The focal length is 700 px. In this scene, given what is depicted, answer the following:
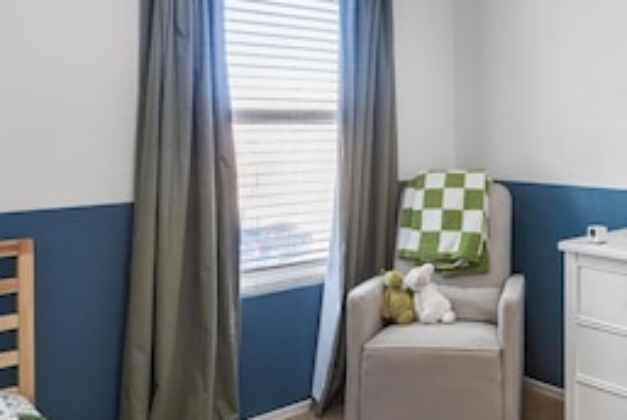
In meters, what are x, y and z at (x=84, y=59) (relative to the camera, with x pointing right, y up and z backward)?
(-0.81, 0.57, -2.81)

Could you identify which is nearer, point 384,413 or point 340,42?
point 384,413

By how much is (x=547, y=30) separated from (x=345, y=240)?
1.40m

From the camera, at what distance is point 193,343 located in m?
3.07

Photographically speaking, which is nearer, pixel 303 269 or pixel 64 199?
pixel 64 199

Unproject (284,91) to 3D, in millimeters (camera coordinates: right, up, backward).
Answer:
(-114, 546, -3269)

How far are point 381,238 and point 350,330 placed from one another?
693 millimetres

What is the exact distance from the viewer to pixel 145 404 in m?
2.94

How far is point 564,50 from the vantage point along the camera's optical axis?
123 inches

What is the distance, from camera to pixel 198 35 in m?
2.92

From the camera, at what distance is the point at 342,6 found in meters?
3.29

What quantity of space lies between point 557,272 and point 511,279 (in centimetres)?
45

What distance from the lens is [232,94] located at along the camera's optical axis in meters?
3.16

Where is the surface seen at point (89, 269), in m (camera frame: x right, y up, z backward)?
(-0.78, -0.20, -2.90)

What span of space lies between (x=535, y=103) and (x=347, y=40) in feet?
3.18

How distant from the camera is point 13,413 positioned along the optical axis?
2286 millimetres

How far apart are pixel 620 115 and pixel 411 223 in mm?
1104

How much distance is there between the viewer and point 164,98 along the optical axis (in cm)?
288

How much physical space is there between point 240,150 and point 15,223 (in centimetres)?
87

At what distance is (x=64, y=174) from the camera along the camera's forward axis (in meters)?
2.83

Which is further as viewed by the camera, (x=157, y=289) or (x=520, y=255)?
(x=520, y=255)
